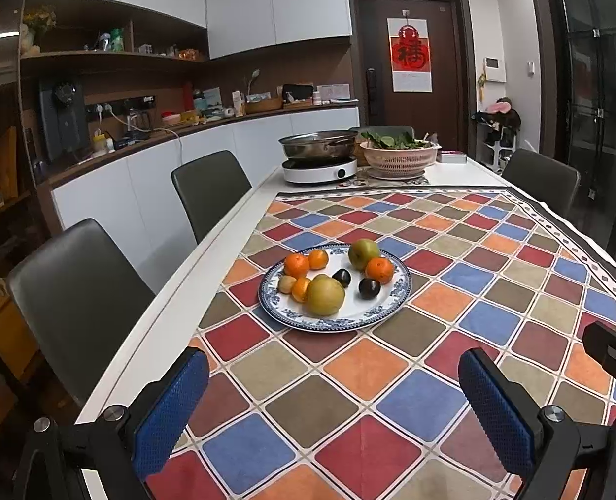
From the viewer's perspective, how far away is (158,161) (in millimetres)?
1184

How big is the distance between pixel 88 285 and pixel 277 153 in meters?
1.664

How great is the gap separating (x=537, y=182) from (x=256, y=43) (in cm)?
188.8

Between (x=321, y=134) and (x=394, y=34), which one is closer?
(x=321, y=134)

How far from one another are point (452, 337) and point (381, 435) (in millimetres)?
150

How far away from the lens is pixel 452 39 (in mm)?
1853

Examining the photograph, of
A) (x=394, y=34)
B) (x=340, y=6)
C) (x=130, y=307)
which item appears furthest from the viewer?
(x=394, y=34)

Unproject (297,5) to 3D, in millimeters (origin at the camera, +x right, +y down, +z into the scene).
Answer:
(-110, -1645, 1539)

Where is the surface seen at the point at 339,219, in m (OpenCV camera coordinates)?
(0.070, -0.068, 0.668)

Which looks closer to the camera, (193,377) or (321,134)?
(193,377)

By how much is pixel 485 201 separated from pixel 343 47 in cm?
185.1

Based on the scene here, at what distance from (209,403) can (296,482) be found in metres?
0.128

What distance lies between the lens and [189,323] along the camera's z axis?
402 millimetres

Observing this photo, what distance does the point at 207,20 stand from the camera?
1638 mm

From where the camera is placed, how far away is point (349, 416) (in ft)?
0.812

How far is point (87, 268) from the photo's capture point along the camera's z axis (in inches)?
26.02

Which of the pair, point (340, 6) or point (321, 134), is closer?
point (321, 134)

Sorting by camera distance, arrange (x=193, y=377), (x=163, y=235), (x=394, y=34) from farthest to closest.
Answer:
(x=394, y=34), (x=163, y=235), (x=193, y=377)

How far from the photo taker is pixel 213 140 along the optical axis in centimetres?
167.4

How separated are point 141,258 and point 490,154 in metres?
2.374

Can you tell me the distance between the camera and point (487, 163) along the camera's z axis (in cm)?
201.0

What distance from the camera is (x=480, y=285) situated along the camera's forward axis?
389 mm

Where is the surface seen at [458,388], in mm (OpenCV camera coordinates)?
(147, 136, 249)
